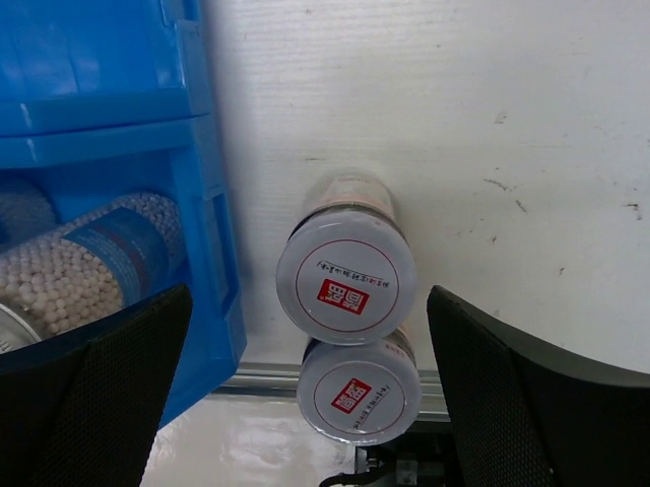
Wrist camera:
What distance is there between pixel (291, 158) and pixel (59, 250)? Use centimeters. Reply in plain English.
The direct distance between pixel (291, 158) and pixel (59, 250) works out to 13 cm.

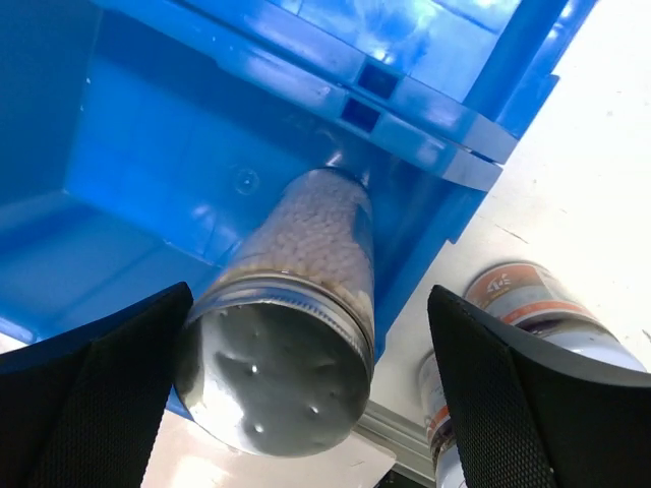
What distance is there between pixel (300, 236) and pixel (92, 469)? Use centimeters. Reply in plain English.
The direct distance between pixel (300, 236) and pixel (92, 469) works out to 8 cm.

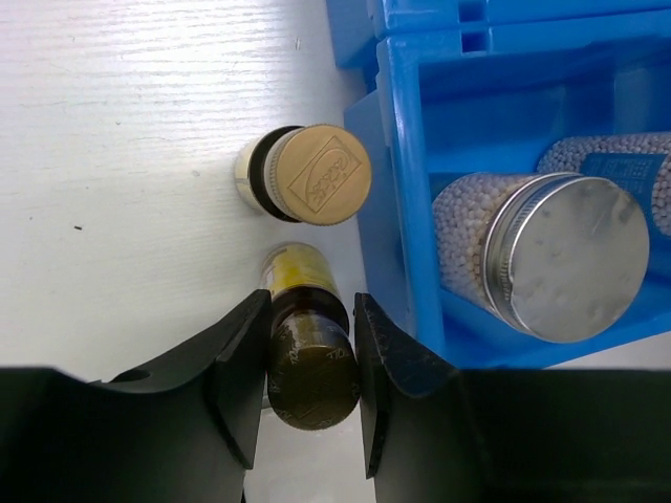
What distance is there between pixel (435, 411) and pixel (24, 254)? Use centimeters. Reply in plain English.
The direct distance between pixel (435, 411) and pixel (24, 254) works out to 27 cm.

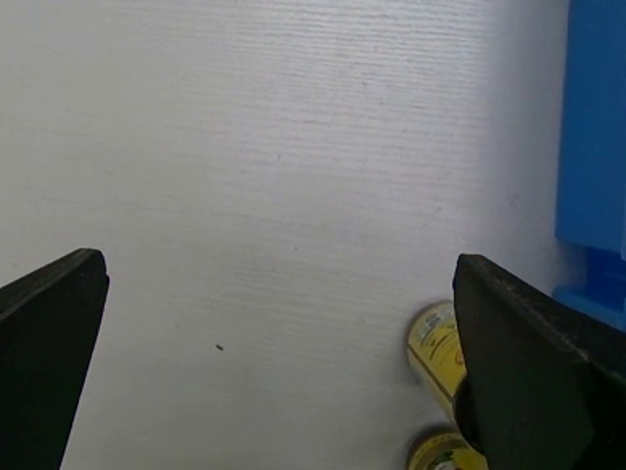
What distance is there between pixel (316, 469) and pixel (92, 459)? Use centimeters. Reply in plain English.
The direct distance between pixel (316, 469) and pixel (92, 459) works out to 12 cm.

